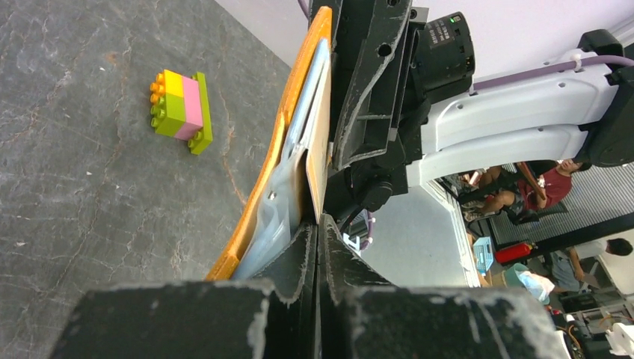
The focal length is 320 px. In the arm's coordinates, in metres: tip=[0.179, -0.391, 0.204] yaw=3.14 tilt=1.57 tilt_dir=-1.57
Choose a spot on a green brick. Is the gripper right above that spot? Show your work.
Green brick: at (168, 110)
Spot straight below the gripper: (157, 318)
Offset right in the image: about -0.060 m, ignoring height (the point only appears right of the landing spot because of the viewpoint)
Offset up in the image: about 0.181 m
Image right, in the arm's axes = (cos(yaw), sin(yaw)) = (cos(3.14), sin(3.14)) = (-1.000, 0.002)
Image up, in the arm's axes = (-sin(yaw), cos(yaw)) = (-0.002, -1.000)
Move = offset right * image right + offset up * image up = -0.060 * (-1.000, 0.002) + 0.181 * (-0.002, -1.000) = (0.060, -0.181) m
New position = tip + move = (0.179, -0.391) + (0.060, -0.181) = (0.239, -0.572) m
Distance to move = sqrt(0.060^2 + (-0.181)^2) = 0.191 m
Lined up (within 0.02 m)? 0.191 >= 0.02, so no
